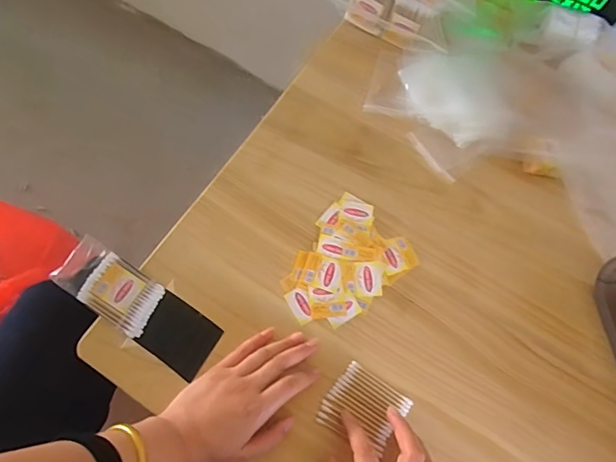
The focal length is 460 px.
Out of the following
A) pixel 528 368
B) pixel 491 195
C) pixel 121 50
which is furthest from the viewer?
pixel 121 50

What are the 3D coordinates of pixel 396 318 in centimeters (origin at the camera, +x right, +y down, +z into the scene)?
(9.6, 9.6, 51.4)

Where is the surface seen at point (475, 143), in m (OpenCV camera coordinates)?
(0.209, -0.110, 0.593)

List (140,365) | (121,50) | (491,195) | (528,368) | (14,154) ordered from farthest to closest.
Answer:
1. (121,50)
2. (14,154)
3. (491,195)
4. (528,368)
5. (140,365)

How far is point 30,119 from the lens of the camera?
108.8 cm

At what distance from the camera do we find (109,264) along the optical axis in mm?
478

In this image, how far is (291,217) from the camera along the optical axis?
0.548 meters

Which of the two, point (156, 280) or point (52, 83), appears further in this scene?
point (52, 83)

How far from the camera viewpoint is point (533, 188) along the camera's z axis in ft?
1.929

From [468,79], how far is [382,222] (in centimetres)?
23.4

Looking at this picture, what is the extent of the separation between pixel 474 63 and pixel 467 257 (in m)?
0.267

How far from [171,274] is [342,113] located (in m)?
0.300

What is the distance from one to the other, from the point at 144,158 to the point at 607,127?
1.145m

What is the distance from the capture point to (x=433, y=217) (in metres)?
0.563

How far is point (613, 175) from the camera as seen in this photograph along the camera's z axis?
584 millimetres

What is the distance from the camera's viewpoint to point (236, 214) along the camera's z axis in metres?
0.536

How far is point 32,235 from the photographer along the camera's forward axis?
80.2 cm

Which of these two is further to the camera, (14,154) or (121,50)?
(121,50)

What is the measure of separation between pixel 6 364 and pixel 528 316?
1.902ft

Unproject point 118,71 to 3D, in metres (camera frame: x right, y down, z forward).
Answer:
(-0.555, -0.467, 1.299)

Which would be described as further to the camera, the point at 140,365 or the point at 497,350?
the point at 497,350

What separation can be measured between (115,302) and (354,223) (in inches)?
11.10

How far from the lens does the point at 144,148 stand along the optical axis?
1.346m
